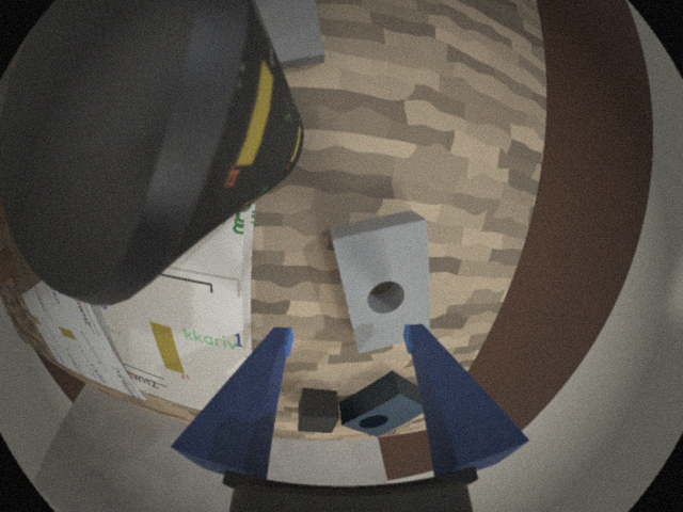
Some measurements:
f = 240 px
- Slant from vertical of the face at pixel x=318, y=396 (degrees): 0
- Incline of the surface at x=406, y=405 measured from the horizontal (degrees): 0
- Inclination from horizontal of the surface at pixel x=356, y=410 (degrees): 89
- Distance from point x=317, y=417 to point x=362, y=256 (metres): 0.15
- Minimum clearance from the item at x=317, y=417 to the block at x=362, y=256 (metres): 0.08
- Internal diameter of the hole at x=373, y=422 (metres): 0.03
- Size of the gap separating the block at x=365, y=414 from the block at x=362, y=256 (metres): 0.06
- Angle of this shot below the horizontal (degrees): 67
